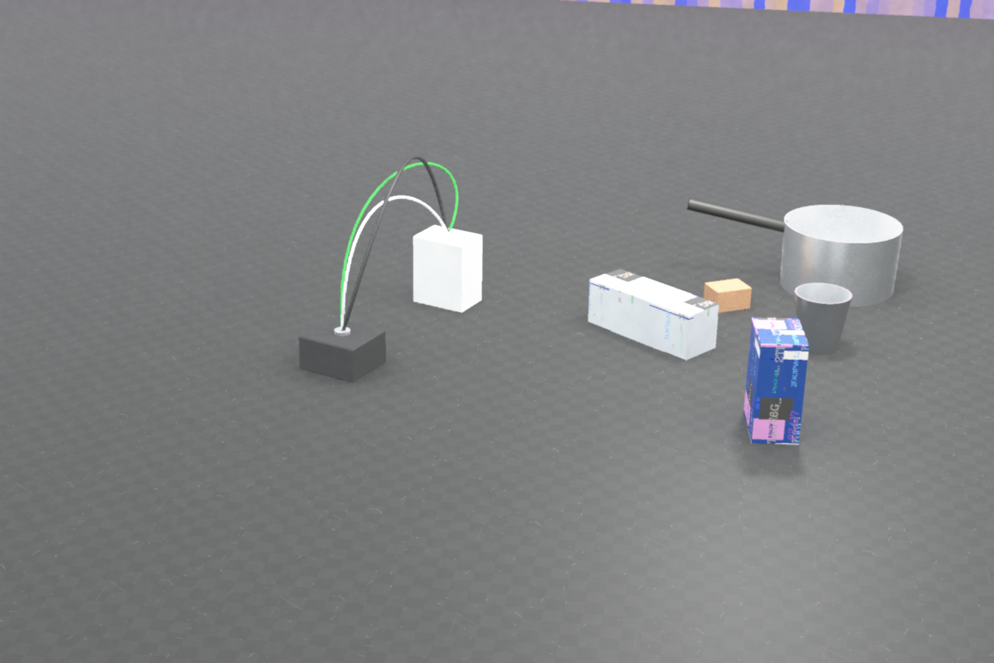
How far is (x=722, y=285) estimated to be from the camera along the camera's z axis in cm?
259.5

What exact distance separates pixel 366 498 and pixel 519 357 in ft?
1.620

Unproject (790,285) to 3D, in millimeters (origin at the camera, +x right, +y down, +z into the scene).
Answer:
(503, -79, 2664)

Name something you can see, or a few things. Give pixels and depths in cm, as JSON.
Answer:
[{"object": "pot", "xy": [828, 257], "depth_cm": 259.0}]

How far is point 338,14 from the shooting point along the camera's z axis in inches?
186.87

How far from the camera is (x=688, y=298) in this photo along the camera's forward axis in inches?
95.89

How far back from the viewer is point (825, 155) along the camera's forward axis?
3439 millimetres

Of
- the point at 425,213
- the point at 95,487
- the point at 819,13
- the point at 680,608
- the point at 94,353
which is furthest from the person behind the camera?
the point at 819,13

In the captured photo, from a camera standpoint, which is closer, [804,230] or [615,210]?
[804,230]

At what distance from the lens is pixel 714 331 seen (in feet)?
7.973

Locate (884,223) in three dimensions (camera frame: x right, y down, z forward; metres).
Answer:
(0.676, -0.189, 2.713)

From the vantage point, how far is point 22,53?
4199 mm

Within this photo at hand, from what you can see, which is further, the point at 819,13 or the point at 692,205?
the point at 819,13

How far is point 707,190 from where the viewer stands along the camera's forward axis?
3192 millimetres

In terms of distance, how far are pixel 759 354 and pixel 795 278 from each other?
582 millimetres

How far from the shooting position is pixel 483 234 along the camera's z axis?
291.9 cm

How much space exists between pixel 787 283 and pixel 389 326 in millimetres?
697

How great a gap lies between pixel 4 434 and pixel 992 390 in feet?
4.692
